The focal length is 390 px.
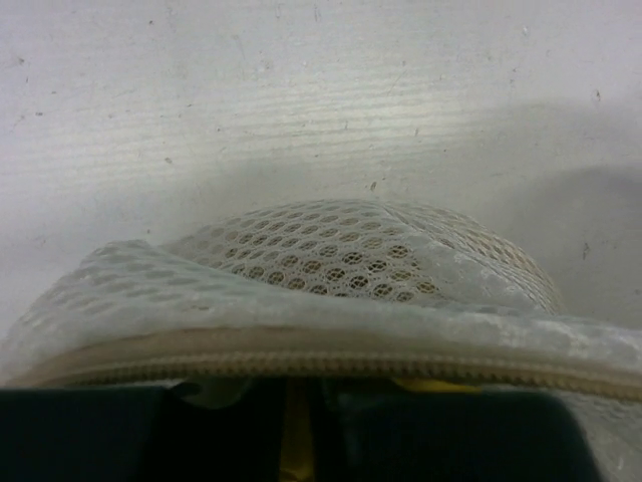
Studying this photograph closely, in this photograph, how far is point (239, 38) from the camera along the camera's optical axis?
13.9 centimetres

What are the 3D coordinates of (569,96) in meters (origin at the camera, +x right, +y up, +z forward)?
(0.099, 0.060, 0.159)

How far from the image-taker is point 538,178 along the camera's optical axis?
0.534ft

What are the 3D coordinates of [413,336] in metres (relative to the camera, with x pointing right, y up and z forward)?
(0.014, -0.015, 0.064)

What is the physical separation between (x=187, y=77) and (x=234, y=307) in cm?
10.6

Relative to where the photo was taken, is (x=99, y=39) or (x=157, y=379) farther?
(x=99, y=39)

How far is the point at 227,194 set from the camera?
0.484 feet

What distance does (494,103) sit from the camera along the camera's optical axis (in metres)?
0.155

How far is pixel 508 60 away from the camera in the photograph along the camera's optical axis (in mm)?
153

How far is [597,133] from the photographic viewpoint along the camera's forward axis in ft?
0.535

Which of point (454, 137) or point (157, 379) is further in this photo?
point (454, 137)

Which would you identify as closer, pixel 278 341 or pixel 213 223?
pixel 278 341

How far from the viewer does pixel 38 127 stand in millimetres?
135

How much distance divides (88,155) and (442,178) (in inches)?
5.26

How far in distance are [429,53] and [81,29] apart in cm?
12.4

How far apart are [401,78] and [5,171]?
0.147 m

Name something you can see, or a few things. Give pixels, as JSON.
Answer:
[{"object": "yellow bra", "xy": [295, 432]}]

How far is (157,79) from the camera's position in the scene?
0.453ft
